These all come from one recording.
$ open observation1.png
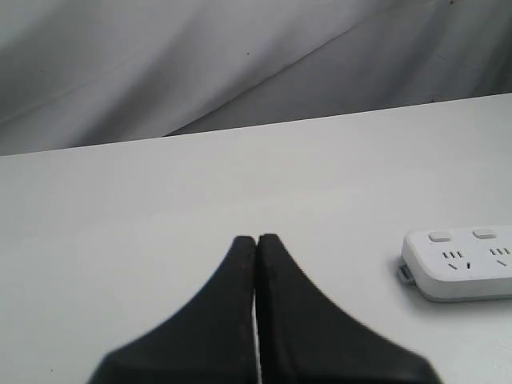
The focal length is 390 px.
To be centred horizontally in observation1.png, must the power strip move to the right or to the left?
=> Left
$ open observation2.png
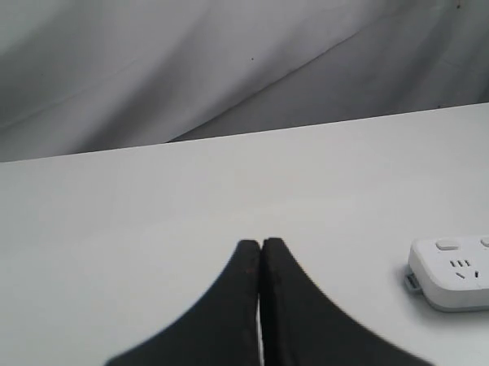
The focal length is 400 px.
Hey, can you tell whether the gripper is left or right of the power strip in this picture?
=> Left
